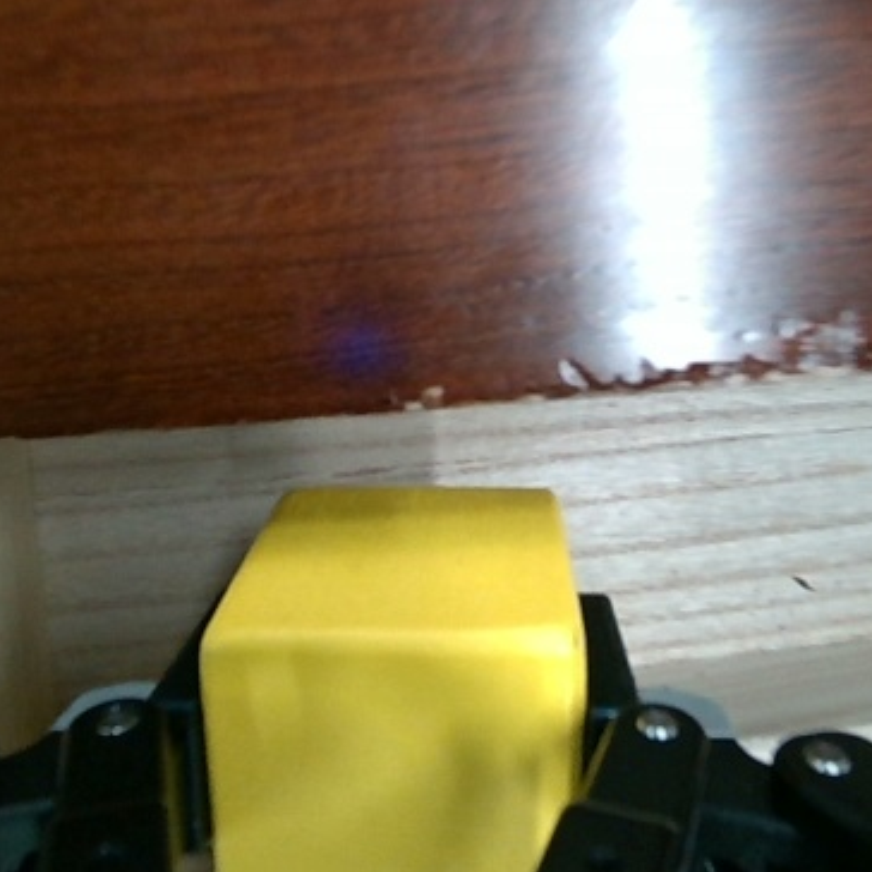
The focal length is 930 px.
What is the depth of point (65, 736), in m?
0.112
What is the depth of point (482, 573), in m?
0.134
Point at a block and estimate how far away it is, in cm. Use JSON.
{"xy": [394, 679], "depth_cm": 11.7}
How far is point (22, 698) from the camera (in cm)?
20.0
